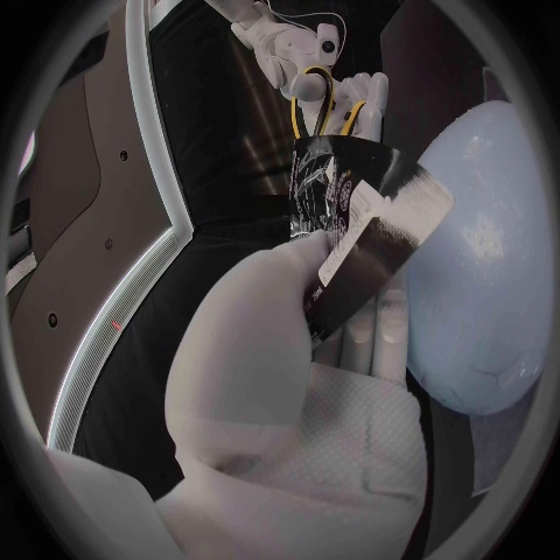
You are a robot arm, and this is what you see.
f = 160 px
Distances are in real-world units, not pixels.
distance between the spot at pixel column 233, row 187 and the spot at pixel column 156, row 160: 25.8 inches
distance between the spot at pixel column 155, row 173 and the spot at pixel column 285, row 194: 40.4 inches
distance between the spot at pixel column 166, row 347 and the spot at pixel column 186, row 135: 45.1 inches
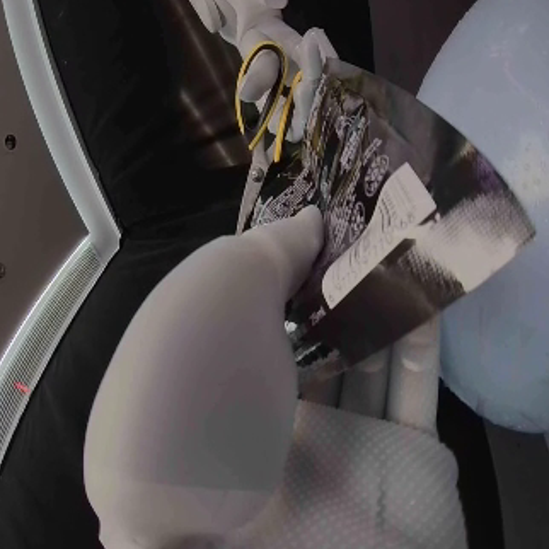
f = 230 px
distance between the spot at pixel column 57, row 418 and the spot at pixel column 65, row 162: 40.7 inches
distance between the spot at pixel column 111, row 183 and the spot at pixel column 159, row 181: 12.9 inches
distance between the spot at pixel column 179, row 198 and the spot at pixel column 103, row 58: 28.7 inches
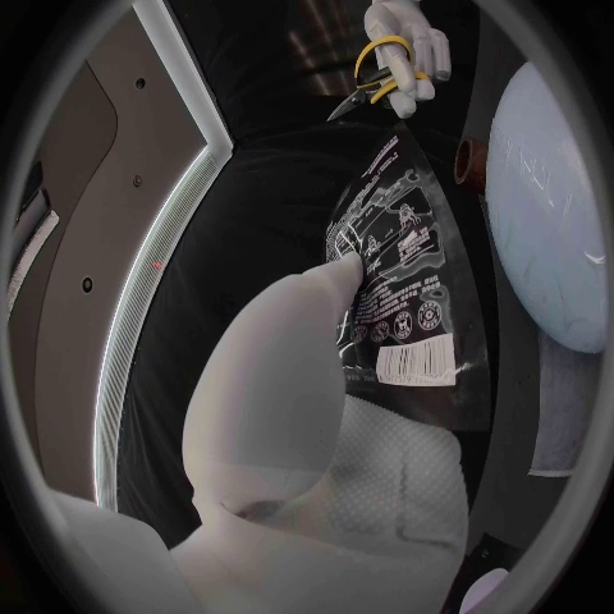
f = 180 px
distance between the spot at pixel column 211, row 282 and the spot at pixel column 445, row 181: 50.7 inches
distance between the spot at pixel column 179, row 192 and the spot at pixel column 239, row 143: 23.5 inches
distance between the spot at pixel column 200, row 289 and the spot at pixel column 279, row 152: 35.1 inches
